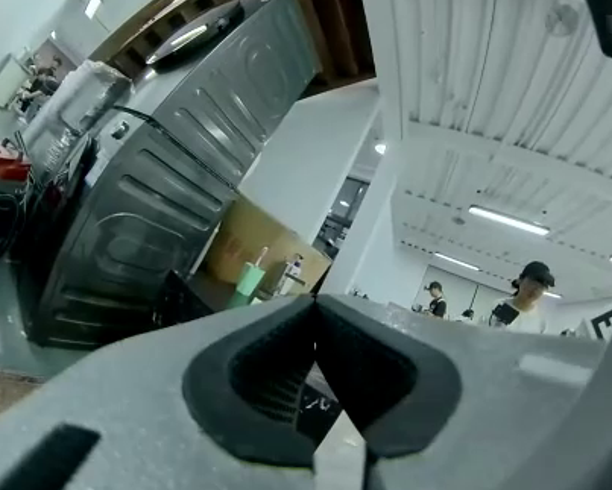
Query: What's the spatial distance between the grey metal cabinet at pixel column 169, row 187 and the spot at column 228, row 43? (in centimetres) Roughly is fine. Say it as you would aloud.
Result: Fifty-four centimetres
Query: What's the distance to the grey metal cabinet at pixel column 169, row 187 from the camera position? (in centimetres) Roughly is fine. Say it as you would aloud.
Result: Sixty-nine centimetres
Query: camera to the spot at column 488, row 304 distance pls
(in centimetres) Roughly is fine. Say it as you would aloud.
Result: Four hundred eighty-nine centimetres
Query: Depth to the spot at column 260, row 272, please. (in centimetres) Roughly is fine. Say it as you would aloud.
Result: Seventy-six centimetres
